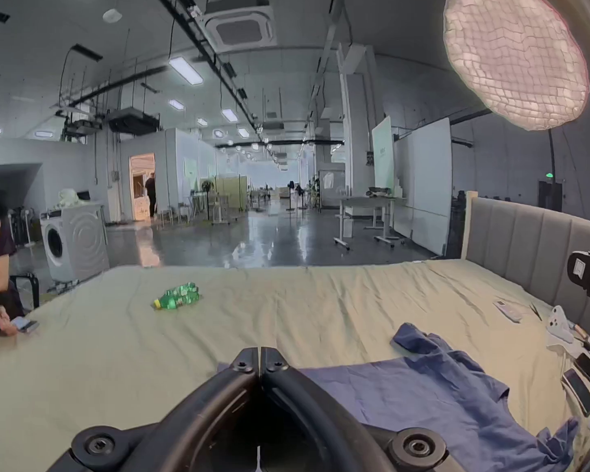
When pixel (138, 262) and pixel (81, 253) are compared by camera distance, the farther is pixel (138, 262).
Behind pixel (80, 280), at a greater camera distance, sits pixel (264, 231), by 9.5 feet.
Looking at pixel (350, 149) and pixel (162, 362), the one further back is pixel (350, 149).
